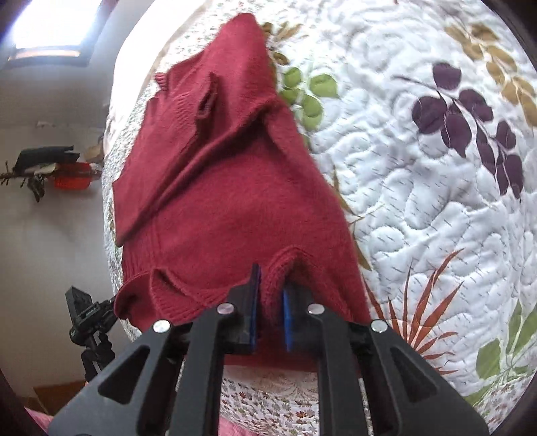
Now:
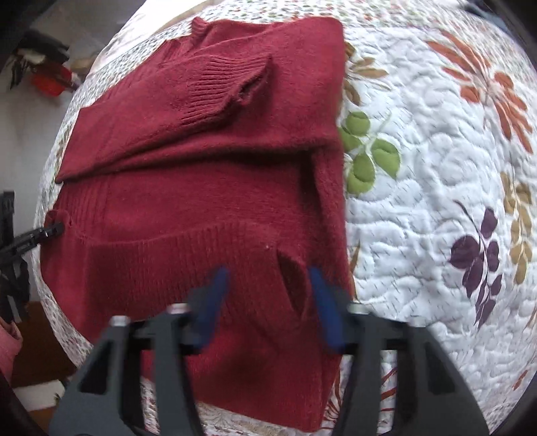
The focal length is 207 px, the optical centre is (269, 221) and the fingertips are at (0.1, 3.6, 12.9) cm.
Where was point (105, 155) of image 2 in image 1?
[143, 203]
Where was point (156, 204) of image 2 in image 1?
[188, 216]
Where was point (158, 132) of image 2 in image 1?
[169, 167]
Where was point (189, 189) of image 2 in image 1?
[202, 194]
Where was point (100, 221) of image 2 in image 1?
[159, 252]
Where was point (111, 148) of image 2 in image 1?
[146, 196]
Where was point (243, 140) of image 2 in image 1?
[218, 140]
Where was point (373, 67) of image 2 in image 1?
[290, 27]
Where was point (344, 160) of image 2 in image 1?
[293, 110]
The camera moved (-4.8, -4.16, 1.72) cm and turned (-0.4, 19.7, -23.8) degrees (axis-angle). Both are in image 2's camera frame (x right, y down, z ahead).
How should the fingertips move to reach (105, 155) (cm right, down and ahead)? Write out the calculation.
Match in image 1: (143, 203)
Lens distortion: too large to triangulate
Estimated depth ≈ 17.8 cm
Right of the camera ≈ -19.3 cm
Down from the camera ≈ -7.8 cm
From the fingertips = (right, down, depth) - fingertips = (-19.3, -7.8, 17.8) - (0.1, 3.6, 12.9) = (-19.4, -11.4, 4.9) cm
Between the fingers? no
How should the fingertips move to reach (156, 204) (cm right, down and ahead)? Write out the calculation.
Match in image 1: (188, 216)
Lens distortion: too large to triangulate
Estimated depth ≈ 15.6 cm
Right of the camera ≈ -9.5 cm
Down from the camera ≈ -1.4 cm
From the fingertips = (right, down, depth) - fingertips = (-9.5, -1.4, 15.6) - (0.1, 3.6, 12.9) = (-9.6, -5.0, 2.7) cm
Between the fingers? no
